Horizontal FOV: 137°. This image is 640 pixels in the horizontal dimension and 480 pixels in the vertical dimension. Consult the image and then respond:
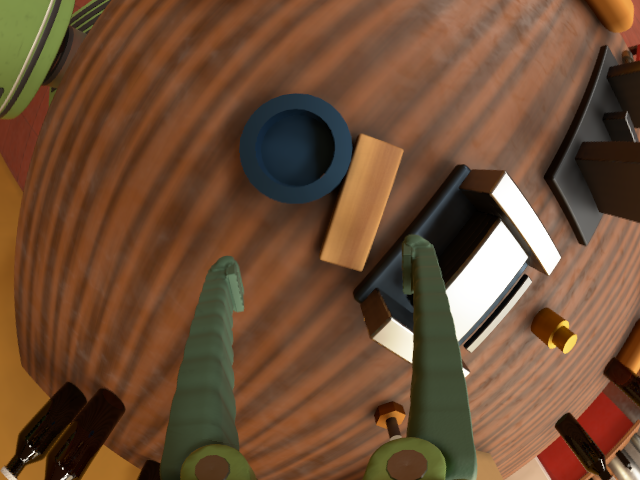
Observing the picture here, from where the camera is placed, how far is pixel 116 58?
23.4cm

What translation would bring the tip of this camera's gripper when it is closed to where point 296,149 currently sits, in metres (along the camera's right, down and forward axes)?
(-0.025, -0.118, 0.034)

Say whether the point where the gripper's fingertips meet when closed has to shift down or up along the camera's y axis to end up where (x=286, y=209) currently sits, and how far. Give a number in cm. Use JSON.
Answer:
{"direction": "up", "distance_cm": 5.7}

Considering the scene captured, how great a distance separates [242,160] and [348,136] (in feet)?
0.339

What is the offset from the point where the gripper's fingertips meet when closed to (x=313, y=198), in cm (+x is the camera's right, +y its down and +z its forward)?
(-0.7, -6.3, 2.0)

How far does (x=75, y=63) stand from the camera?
0.227 m

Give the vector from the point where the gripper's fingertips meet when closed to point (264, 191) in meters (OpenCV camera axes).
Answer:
(-0.054, -0.070, 0.018)

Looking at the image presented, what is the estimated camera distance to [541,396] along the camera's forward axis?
15.47 inches

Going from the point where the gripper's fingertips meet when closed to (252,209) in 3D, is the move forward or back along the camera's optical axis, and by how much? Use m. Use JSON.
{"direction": "forward", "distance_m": 0.057}

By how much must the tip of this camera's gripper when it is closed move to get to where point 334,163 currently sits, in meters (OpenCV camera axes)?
(0.013, -0.096, 0.012)

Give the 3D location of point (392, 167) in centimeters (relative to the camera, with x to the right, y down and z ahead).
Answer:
(7.4, -7.4, 26.2)

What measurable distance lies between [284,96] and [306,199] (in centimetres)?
10.3

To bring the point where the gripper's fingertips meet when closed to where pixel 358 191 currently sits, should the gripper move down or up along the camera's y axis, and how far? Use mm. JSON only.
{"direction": "up", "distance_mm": 73}

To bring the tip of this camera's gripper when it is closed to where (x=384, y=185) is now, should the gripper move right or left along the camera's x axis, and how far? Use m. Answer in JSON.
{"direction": "right", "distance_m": 0.066}

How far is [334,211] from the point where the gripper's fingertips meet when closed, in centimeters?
6.9

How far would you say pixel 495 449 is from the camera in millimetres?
439

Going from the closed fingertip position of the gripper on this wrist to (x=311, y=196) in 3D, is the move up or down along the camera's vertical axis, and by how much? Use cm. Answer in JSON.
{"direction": "up", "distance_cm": 6.5}

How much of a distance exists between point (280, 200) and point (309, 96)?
104 millimetres

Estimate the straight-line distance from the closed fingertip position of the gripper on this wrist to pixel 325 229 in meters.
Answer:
0.073

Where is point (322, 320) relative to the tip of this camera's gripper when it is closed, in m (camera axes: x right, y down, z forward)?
(0.003, 0.076, 0.091)
